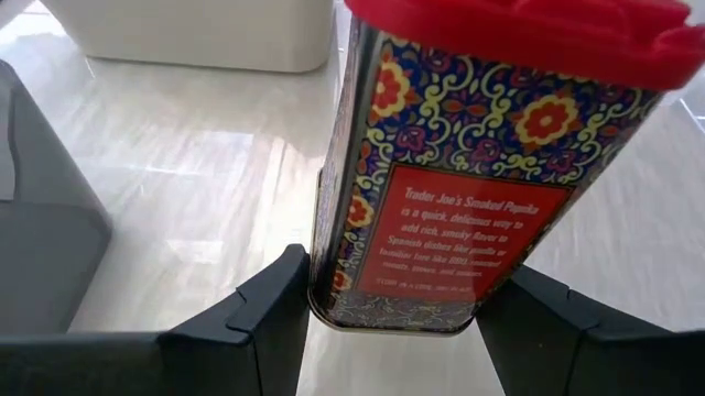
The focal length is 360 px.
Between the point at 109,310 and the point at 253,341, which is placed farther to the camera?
the point at 109,310

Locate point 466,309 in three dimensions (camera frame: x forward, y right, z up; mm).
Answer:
(83, 26, -25)

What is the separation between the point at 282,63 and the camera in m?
0.251

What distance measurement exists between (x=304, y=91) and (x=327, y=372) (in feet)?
0.613

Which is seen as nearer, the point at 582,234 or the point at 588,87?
the point at 588,87

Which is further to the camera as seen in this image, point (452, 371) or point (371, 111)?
point (452, 371)

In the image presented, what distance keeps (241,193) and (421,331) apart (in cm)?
14.2

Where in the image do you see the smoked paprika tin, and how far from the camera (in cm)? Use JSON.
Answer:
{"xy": [463, 209], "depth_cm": 5.9}

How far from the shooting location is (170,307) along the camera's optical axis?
160mm

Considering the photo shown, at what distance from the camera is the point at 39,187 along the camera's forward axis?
0.130m

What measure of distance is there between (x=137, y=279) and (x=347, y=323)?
0.415 ft

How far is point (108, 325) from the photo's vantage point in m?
0.154

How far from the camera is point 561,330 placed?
0.206 feet

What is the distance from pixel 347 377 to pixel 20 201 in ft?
0.454

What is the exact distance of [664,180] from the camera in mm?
233

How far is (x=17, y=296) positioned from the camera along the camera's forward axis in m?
0.121

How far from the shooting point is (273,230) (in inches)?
7.38

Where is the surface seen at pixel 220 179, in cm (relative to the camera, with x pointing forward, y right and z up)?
(20.5, -7.8, 1.3)
